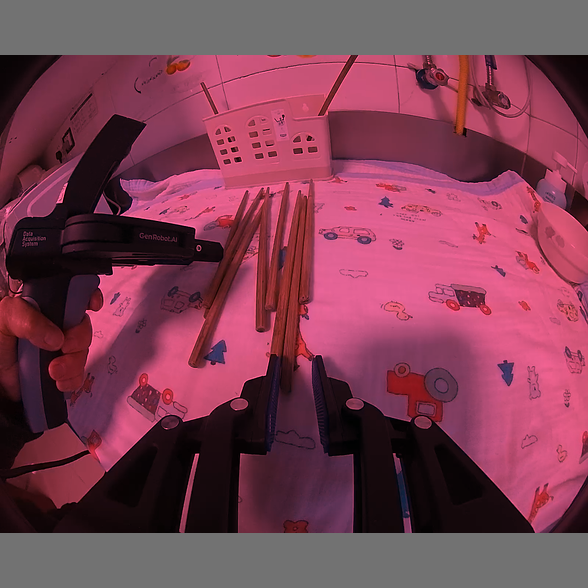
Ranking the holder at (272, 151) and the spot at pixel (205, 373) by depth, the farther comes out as the holder at (272, 151).
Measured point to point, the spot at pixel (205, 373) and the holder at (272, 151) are 0.318 m apart.
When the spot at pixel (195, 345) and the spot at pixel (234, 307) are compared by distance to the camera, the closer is the spot at pixel (195, 345).
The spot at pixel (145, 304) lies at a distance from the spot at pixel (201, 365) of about 0.109 m.
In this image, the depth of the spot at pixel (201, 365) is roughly 0.141 m.
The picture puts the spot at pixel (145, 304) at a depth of 0.193 m.
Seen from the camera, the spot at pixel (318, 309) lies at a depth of 0.157 m.
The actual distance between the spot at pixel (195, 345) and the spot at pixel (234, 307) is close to 0.042 m.
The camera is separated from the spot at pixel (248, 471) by 0.094 m.
